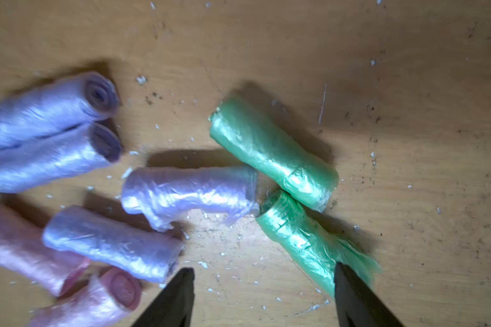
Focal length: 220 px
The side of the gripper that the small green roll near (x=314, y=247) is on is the right.
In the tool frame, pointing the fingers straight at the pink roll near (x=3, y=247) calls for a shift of 22 centimeters left and 6 centimeters down.
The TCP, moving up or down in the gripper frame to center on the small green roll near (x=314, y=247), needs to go 5 centimeters down.
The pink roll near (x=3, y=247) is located 24 centimeters from the end effector's fingertips.
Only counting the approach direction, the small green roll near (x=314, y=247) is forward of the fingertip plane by 6 centimeters.
